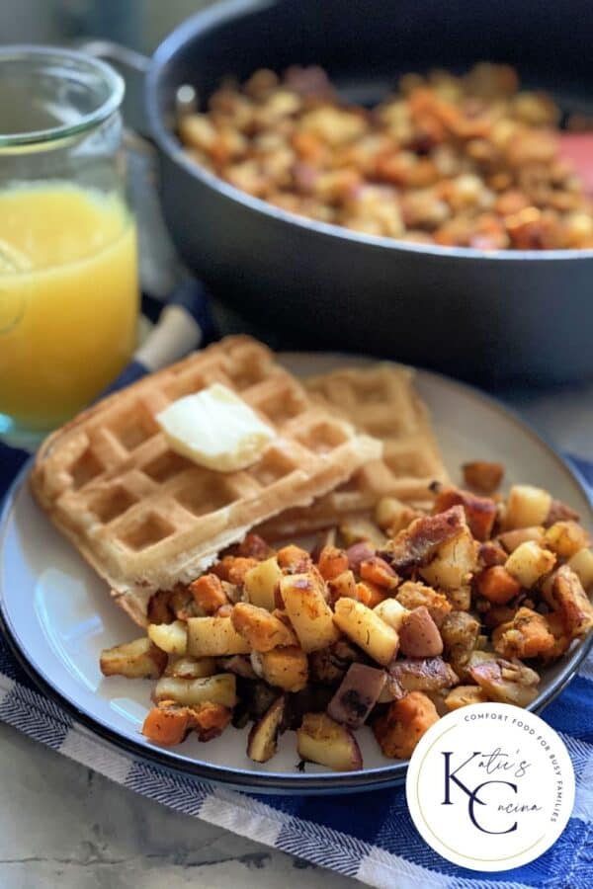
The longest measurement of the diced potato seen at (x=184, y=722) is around 2.6 cm.
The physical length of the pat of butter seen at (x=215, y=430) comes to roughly 3.9 cm.
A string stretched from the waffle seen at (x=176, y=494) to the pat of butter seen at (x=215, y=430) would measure 2.6 cm.
